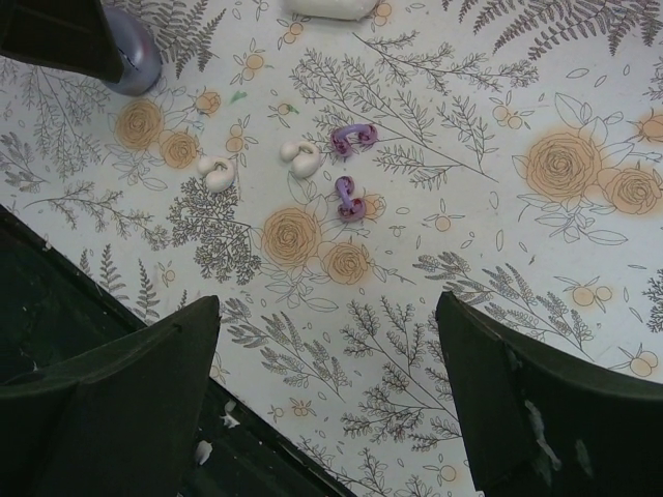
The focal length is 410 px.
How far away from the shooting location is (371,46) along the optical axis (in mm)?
269

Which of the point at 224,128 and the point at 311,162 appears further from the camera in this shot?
the point at 224,128

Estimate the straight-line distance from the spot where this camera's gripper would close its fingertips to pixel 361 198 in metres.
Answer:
0.116

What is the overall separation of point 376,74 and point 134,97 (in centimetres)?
18.1

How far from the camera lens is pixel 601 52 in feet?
0.790

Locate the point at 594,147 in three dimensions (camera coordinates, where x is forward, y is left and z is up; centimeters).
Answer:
(23.7, -15.4, 6.2)

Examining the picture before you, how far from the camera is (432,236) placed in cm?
25.1

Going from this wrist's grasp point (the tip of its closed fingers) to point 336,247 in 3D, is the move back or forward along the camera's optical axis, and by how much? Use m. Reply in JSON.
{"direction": "forward", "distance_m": 0.113}

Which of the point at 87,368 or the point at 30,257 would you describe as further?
the point at 30,257

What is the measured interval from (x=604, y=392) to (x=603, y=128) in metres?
0.231

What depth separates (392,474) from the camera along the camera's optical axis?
24.4 centimetres

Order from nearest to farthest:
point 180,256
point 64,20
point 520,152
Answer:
point 64,20 → point 520,152 → point 180,256

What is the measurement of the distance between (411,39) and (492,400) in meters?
0.241

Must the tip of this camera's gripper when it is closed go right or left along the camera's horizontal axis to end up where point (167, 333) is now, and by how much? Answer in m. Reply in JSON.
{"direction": "left", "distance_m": 0.041}

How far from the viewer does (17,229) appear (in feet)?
1.035

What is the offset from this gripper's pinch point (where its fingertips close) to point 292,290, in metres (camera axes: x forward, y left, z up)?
(0.117, 0.024, -0.005)

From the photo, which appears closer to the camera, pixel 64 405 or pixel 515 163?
pixel 64 405

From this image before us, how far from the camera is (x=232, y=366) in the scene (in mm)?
270

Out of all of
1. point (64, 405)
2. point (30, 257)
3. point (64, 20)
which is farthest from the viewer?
point (30, 257)

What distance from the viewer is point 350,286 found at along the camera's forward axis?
0.259 metres

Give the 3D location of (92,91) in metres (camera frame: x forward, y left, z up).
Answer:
(0.311, 0.185, 0.125)

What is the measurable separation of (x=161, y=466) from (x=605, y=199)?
0.839 ft

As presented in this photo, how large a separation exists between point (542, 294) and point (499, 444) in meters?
0.165

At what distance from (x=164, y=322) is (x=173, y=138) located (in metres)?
0.218

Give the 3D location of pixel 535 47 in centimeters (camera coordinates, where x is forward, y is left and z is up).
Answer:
(24.8, -12.5, 12.7)

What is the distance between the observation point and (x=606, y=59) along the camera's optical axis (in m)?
0.240

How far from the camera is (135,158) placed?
0.298 m
